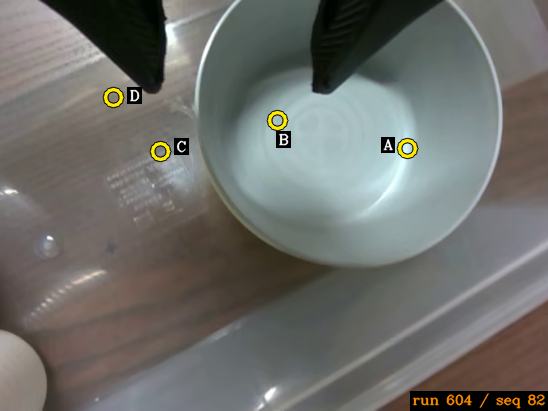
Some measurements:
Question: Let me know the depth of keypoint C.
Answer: Approximately 191 millimeters.

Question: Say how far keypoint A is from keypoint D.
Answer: About 153 millimeters apart.

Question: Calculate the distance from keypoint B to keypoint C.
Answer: roughly 63 millimeters

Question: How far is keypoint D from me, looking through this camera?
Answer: 188 millimeters from the camera.

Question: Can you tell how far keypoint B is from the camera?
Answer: 182 millimeters.

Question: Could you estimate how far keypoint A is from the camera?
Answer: That's 189 millimeters.

